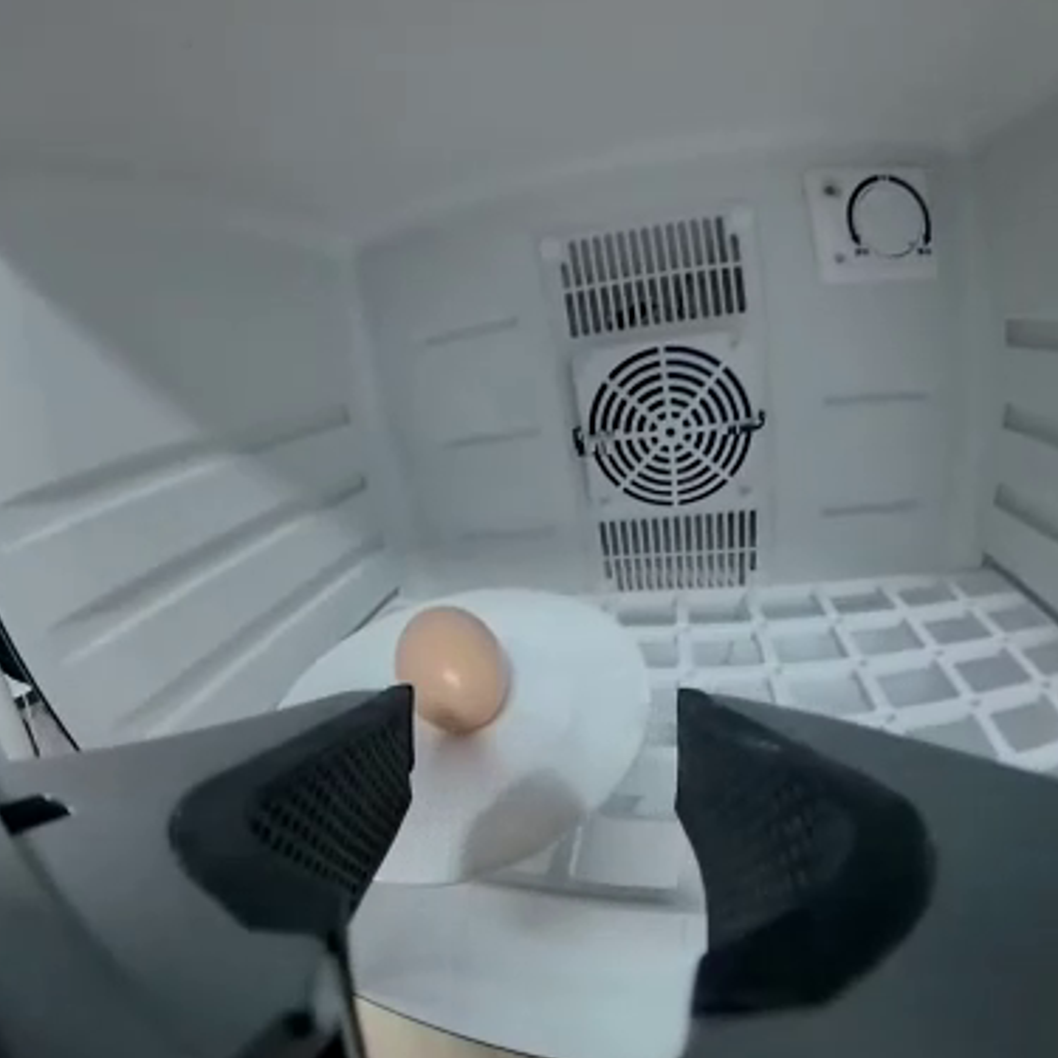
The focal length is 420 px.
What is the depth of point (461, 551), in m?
0.265
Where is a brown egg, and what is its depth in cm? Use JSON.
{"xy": [452, 672], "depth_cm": 13.9}
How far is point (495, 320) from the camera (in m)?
0.216
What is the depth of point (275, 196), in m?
0.148
